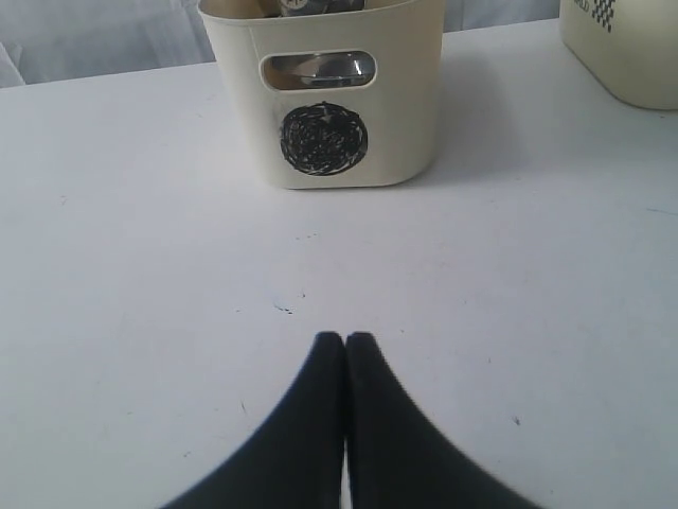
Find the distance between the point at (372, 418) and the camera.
Depth: 3.2 in.
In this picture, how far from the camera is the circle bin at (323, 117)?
Somewhere near 14.9 in.
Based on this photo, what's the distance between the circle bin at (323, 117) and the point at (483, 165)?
They're about 5.8 in apart.
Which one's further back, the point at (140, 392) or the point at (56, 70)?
I'd go with the point at (56, 70).
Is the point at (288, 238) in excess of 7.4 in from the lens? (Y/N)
Y
